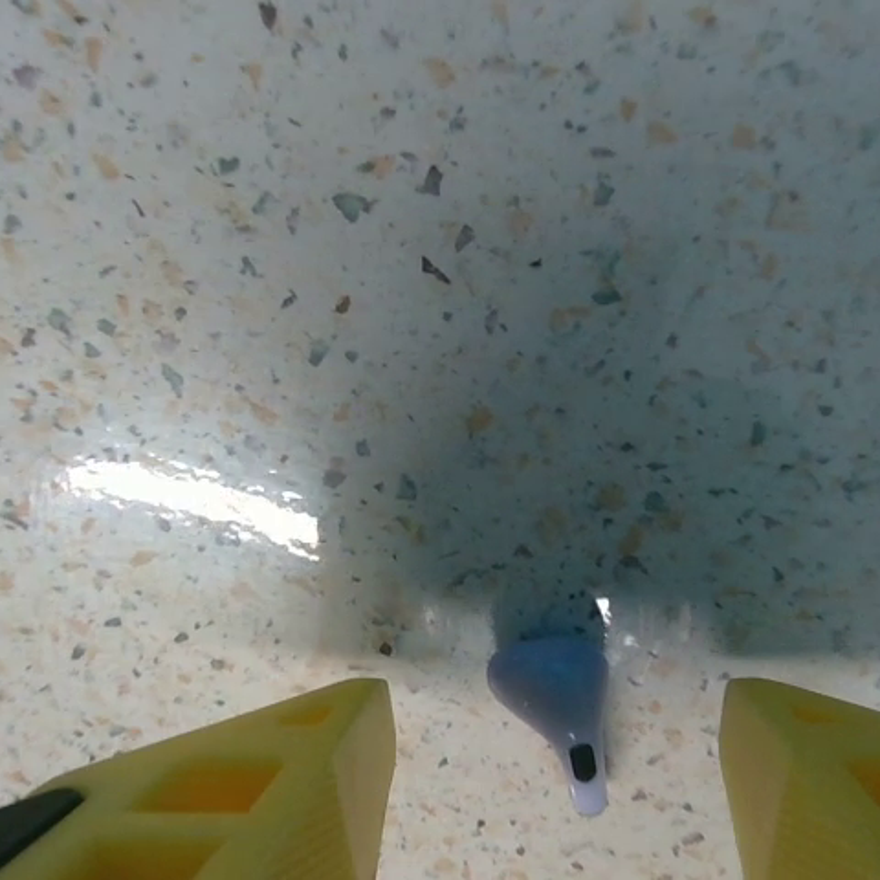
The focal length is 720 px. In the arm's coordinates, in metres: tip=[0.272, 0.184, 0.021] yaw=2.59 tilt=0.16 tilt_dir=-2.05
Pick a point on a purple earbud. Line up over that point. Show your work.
Purple earbud: at (550, 688)
Going straight down, the gripper lands at: (555, 714)
Error right in the image ≈ -0.001 m
Error up in the image ≈ 0.003 m
Image right, in the arm's axes = (cos(yaw), sin(yaw)) = (cos(2.59), sin(2.59)) = (-0.852, 0.524)
Image up, in the arm's axes = (-sin(yaw), cos(yaw)) = (-0.524, -0.852)
Move = error right * image right + error up * image up = -0.001 * (-0.852, 0.524) + 0.003 * (-0.524, -0.852) = (-0.001, -0.003) m
New position = tip + move = (0.272, 0.184) + (-0.001, -0.003) = (0.271, 0.181) m
Length of the move = sqrt((-0.001)^2 + (-0.003)^2) = 0.003 m
Lined up before moving (within 0.02 m)? 0.003 < 0.02, so yes
